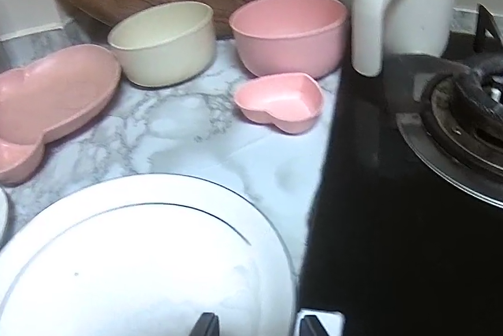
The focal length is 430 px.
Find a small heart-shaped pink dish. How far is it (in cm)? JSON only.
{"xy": [290, 102], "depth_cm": 36.9}
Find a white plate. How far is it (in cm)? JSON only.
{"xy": [126, 261], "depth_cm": 26.2}
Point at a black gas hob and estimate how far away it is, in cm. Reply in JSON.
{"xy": [428, 264], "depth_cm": 24.0}
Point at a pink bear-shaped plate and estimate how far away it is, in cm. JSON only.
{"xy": [43, 102], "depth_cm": 44.6}
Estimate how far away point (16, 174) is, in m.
0.337
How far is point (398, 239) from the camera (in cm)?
25.4
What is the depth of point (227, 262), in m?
0.246
